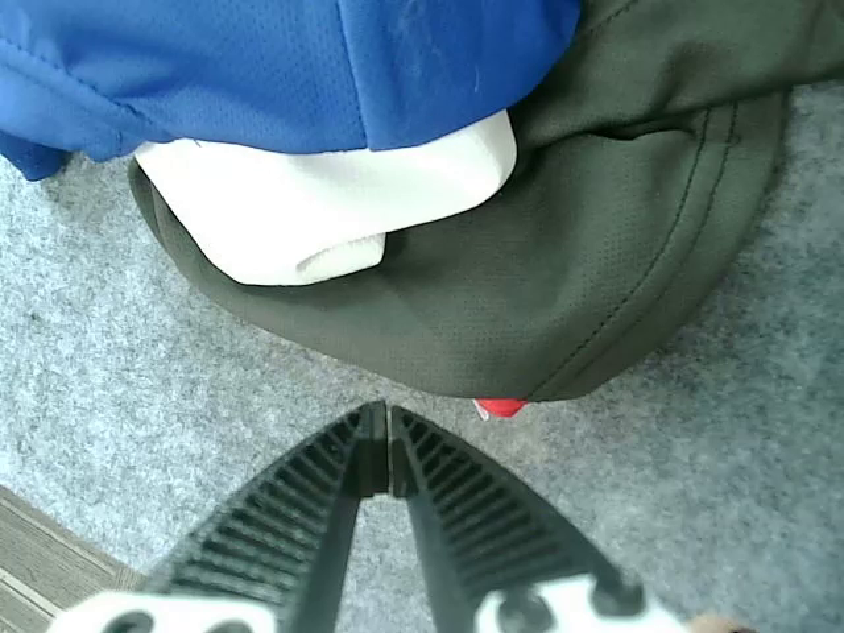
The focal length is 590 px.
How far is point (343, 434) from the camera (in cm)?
12.5
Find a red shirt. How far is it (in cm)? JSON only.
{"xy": [501, 408], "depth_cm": 16.6}
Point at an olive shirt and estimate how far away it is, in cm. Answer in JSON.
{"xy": [580, 264], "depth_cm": 14.3}
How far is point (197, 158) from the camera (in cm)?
14.3
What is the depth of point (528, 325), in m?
0.145
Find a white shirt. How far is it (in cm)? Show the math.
Pixel: (318, 198)
Opposite edges: (177, 217), (499, 189)
Apparent size = sqrt((499 - 177)^2 + (217 - 189)^2) = 323 px
True size ≈ 8.5 cm
Distance = focal length * true size / apparent size = 590 * 8.5 / 323 = 15.5 cm
